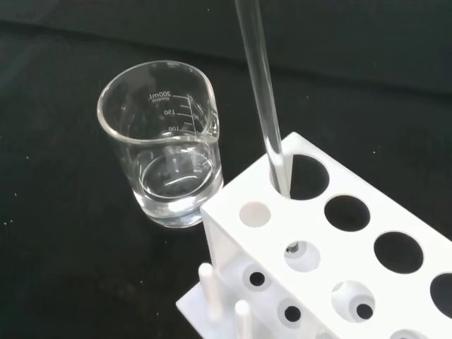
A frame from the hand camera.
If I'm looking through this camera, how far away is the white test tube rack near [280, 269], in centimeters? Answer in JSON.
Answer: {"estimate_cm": 19.5}
